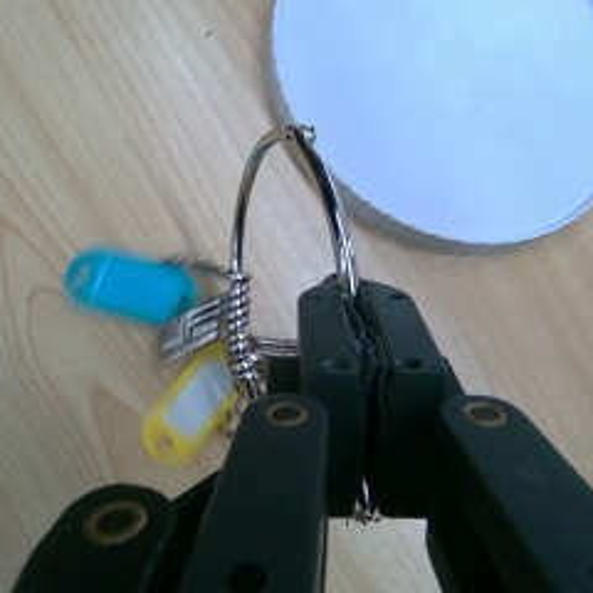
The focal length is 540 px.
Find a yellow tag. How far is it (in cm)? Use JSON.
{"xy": [189, 408], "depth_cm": 19.5}
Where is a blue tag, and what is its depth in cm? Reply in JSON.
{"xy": [127, 285], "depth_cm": 19.2}
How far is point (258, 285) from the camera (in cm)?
21.0
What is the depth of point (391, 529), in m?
0.202
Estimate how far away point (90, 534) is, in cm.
5.4
